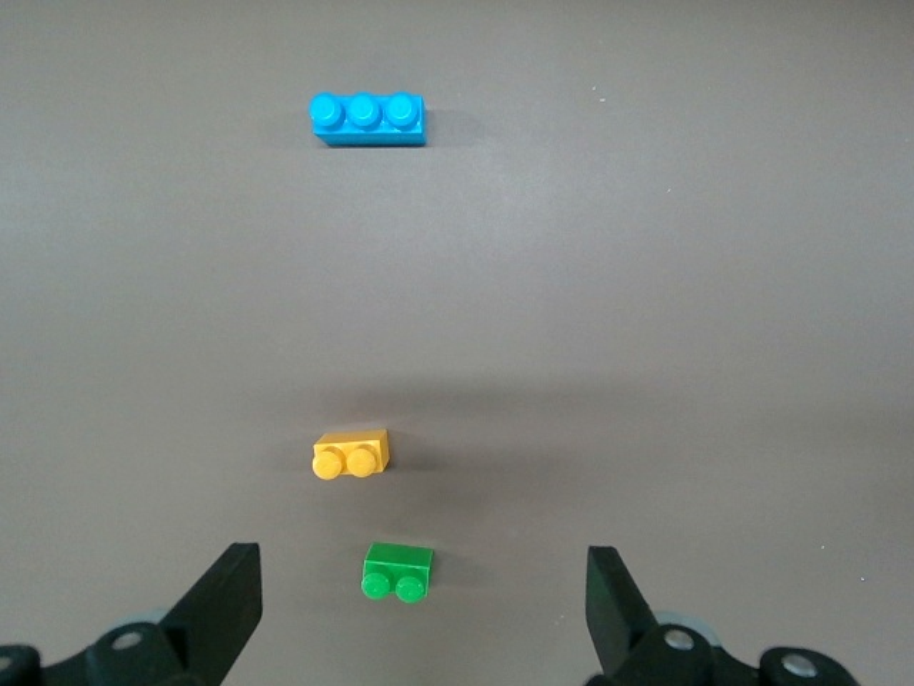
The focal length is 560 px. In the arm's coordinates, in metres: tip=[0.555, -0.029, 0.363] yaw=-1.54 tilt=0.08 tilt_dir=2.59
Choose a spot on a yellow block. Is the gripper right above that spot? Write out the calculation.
Yellow block: pixel (360, 453)
Where the gripper would land: (468, 353)
Gap right in the picture ≈ -0.097 m
Gap up in the picture ≈ -0.081 m
Picture right, in the arm's axes = (cos(yaw), sin(yaw)) = (cos(-1.54), sin(-1.54)) = (0.031, -1.000)
Picture up, in the arm's axes = (-sin(yaw), cos(yaw)) = (1.000, 0.031)
Move = gap right × picture right + gap up × picture up = -0.097 × (0.031, -1.000) + (-0.081) × (1.000, 0.031) = (-0.084, 0.094) m
New position = tip + move = (0.555, -0.029) + (-0.084, 0.094) = (0.471, 0.065) m
Distance to move = √((-0.084)² + 0.094²) = 0.126 m
Lined up (within 0.02 m)? 0.126 ≥ 0.02, so no
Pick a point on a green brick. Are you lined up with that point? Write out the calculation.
Green brick: pixel (394, 568)
Where the gripper would land: (468, 353)
Gap right in the picture ≈ -0.072 m
Gap up in the picture ≈ -0.198 m
Picture right, in the arm's axes = (cos(yaw), sin(yaw)) = (cos(-1.54), sin(-1.54)) = (0.031, -1.000)
Picture up, in the arm's axes = (-sin(yaw), cos(yaw)) = (1.000, 0.031)
Move = gap right × picture right + gap up × picture up = -0.072 × (0.031, -1.000) + (-0.198) × (1.000, 0.031) = (-0.200, 0.066) m
New position = tip + move = (0.555, -0.029) + (-0.200, 0.066) = (0.355, 0.037) m
Distance to move = √((-0.200)² + 0.066²) = 0.211 m
Lined up (within 0.02 m)? 0.211 ≥ 0.02, so no
